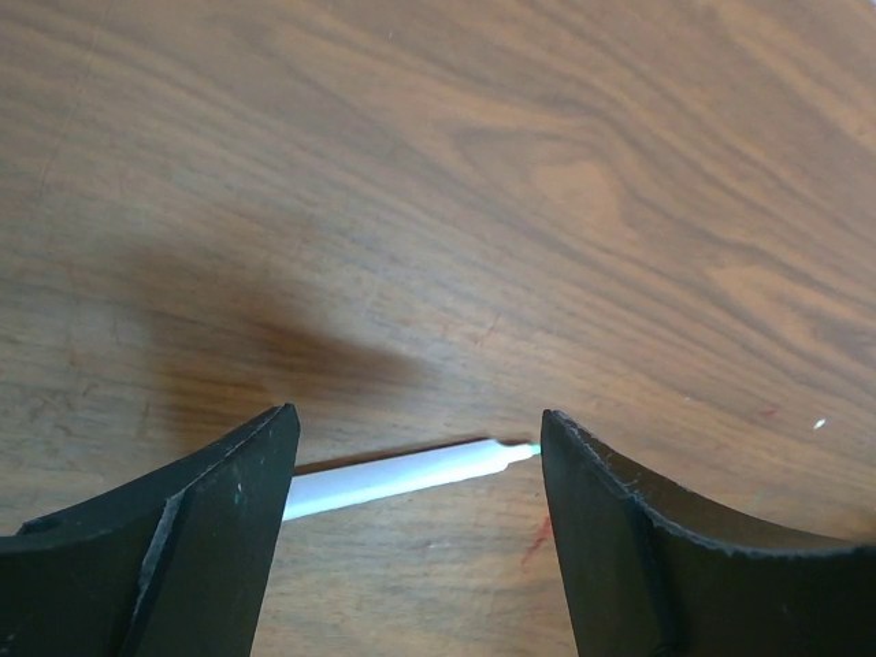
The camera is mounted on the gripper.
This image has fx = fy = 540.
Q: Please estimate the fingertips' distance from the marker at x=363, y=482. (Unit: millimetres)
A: 48 millimetres
